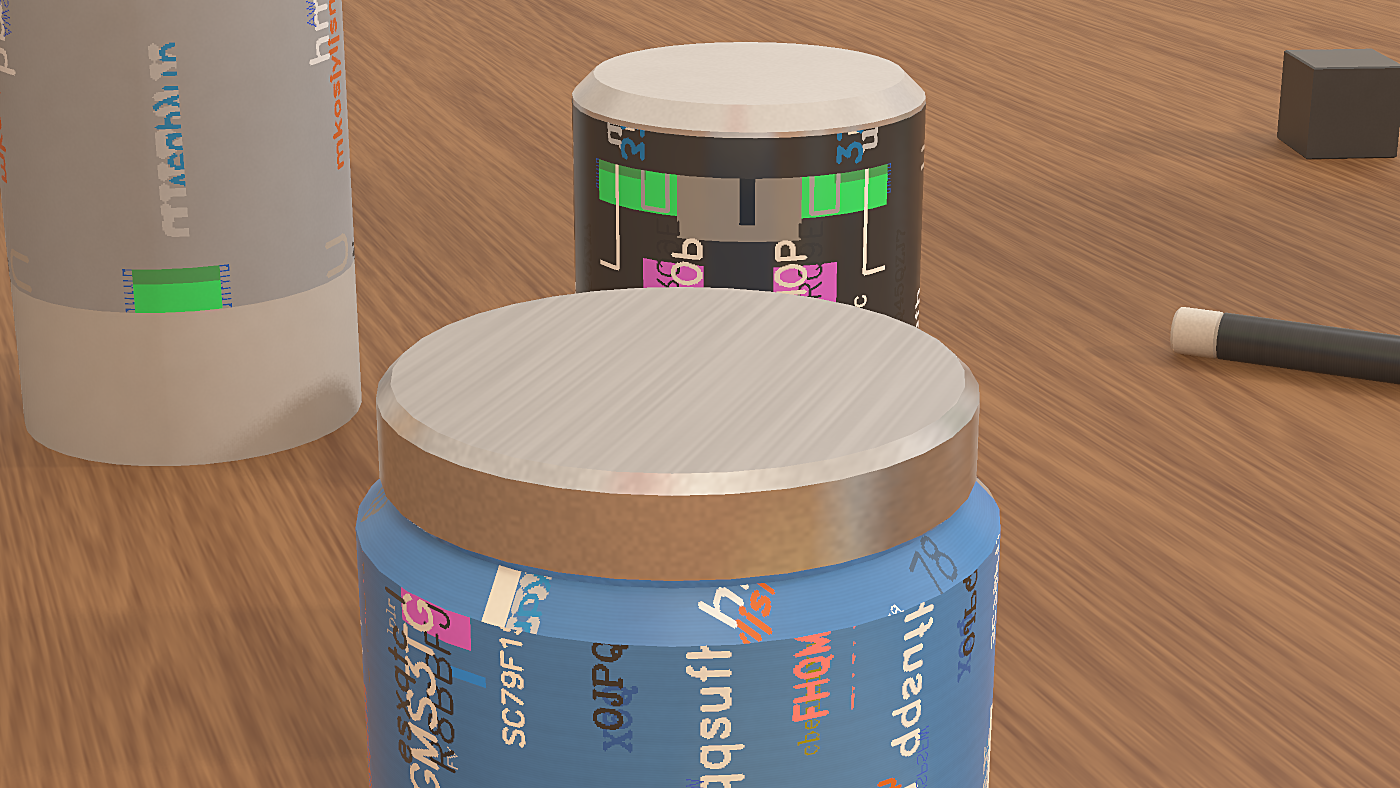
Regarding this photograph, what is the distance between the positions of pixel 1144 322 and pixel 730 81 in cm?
29.6

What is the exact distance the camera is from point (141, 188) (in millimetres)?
554

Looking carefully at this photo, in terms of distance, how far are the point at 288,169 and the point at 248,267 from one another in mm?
26

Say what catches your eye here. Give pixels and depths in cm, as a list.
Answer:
- jar [678,550]: 27.6 cm

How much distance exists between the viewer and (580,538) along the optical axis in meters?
0.278

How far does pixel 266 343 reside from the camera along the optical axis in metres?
0.577

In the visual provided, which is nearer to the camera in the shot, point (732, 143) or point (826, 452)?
point (826, 452)

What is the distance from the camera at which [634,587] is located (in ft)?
0.920

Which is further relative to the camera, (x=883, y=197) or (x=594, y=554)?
(x=883, y=197)

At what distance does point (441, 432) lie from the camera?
28.9cm

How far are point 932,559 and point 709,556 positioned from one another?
0.108ft

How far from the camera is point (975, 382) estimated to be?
1.021 feet

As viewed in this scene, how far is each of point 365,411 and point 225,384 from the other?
0.051 m

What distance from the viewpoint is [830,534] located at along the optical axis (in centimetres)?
28.1

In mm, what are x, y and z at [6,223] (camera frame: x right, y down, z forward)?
(-174, -43, 582)

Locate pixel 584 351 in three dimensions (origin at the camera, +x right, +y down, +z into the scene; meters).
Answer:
(-0.016, -0.006, 0.319)

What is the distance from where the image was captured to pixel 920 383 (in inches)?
12.05

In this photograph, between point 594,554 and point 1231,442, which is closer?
point 594,554
